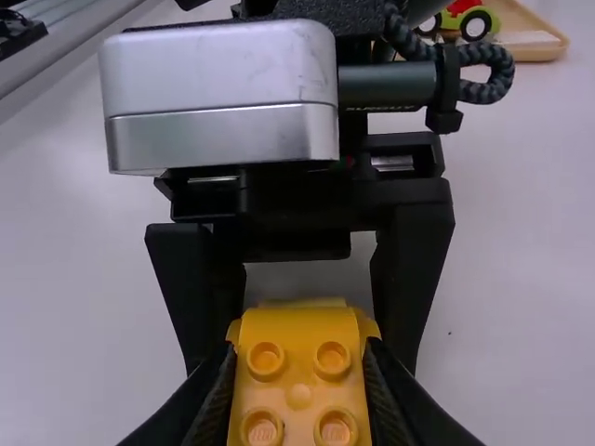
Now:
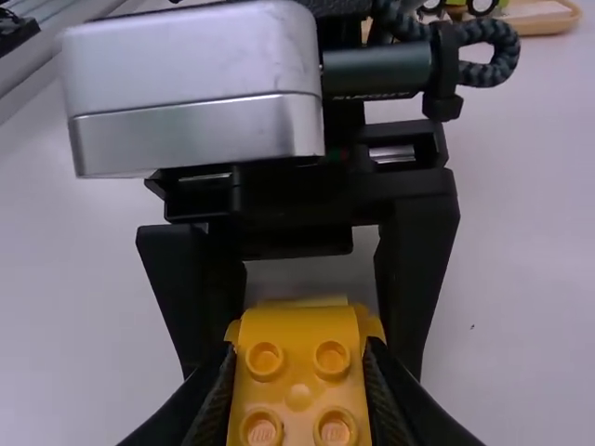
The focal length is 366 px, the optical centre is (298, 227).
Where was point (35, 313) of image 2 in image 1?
[30, 306]
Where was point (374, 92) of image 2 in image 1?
moved
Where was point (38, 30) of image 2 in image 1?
[46, 33]
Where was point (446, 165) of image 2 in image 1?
[443, 175]
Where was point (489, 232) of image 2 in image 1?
[482, 242]
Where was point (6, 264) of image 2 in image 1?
[3, 257]
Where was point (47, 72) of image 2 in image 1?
[52, 73]
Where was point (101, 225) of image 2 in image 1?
[100, 222]
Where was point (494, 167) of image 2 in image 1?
[487, 181]
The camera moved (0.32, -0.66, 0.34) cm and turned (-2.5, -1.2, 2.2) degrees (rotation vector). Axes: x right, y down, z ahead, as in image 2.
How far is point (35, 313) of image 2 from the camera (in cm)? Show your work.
Same point in image 1: (30, 306)
Lens distortion: small
Corrected for the turn = (30, 306) rotated by (2.5, 1.2, -2.2) degrees = (47, 298)
Parallax in y = 298 - 313 = -15 px
Pixels from centre = 298 - 227 = 71 px
Depth = (focal length * move down - pixels from centre * move ahead) / parallax = (366 * (-0.66) - 71 * 0.34) / (-15) = (-241.56 - 24.14) / (-15) = -265.7 / (-15) = 17.7 cm
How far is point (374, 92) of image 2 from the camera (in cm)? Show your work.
Same point in image 1: it moved, so can't triangulate
Depth by eye ~ 7.8 cm
